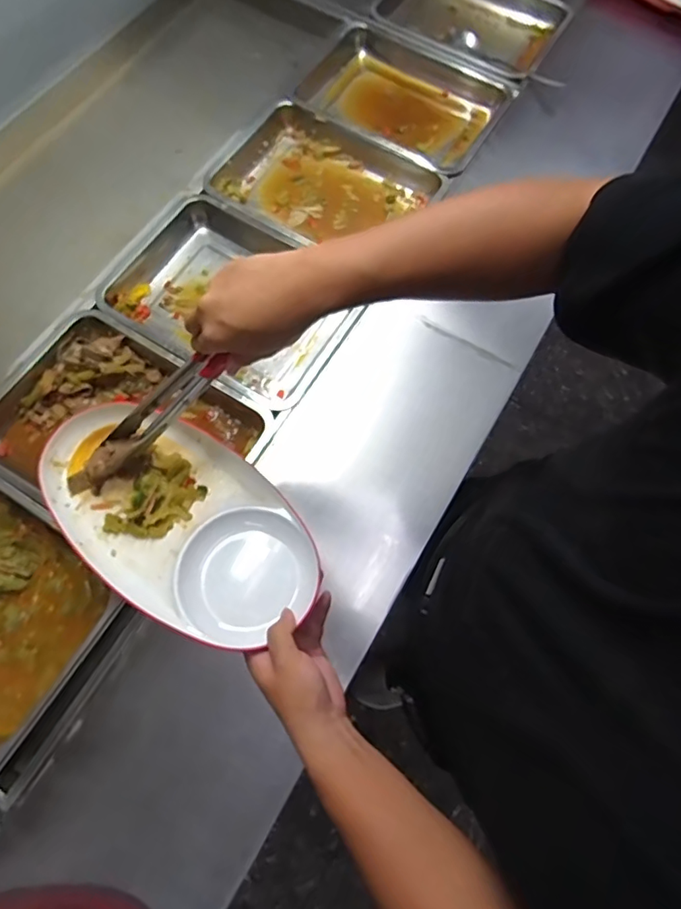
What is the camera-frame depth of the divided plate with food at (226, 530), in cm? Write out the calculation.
Edge pixels: (51, 436), (305, 616)
Real span across the line of sight ≈ 32.4 cm
Span in the image = √((305 - 51)² + (616 - 436)²) = 311 px
Focal length ≈ 520 px
Distance = focal length · real span / span in the image = 520 · 32.4 / 311 = 54.2 cm
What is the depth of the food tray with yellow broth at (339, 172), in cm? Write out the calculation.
Edge pixels: (260, 123), (424, 205)
Real span across the line of sight ≈ 30.8 cm
Span in the image = √((424 - 260)² + (205 - 123)²) = 183 px
Distance = focal length · real span / span in the image = 520 · 30.8 / 183 = 87.5 cm
